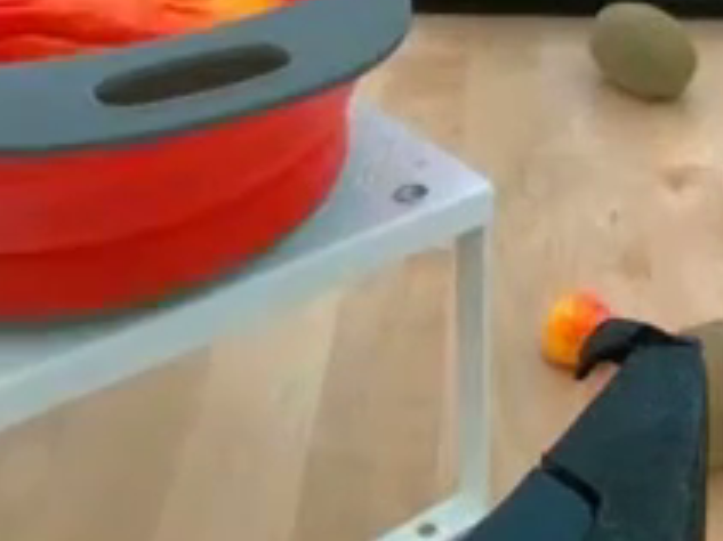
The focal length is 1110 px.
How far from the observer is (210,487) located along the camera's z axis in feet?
1.399

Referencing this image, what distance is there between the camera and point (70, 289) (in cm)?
26.1

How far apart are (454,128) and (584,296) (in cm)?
20.3

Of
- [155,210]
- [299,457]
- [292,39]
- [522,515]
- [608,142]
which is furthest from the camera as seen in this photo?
[608,142]

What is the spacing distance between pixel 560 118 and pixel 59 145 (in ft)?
1.584

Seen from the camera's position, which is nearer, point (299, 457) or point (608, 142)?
point (299, 457)

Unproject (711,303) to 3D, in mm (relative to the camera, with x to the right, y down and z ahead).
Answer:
(158, 16, 487)

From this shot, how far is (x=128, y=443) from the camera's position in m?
0.449

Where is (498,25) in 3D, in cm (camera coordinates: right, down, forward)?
(9.4, -16.7, 74.9)

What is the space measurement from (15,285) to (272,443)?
198 mm

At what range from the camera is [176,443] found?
1.465 ft

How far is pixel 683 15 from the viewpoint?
746 mm

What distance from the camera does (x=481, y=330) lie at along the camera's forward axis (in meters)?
0.355

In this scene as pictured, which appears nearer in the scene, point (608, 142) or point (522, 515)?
point (522, 515)

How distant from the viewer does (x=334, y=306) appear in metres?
0.508

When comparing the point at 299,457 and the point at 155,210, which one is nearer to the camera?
the point at 155,210

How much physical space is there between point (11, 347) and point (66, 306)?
0.065 feet

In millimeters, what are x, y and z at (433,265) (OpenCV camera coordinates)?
(35, -3, 527)

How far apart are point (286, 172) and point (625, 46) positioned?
42.4 centimetres

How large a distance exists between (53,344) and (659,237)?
33.6 cm

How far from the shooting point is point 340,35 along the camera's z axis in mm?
216

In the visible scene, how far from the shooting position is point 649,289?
0.498m

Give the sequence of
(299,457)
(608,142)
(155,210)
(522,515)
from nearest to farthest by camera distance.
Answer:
(522,515), (155,210), (299,457), (608,142)
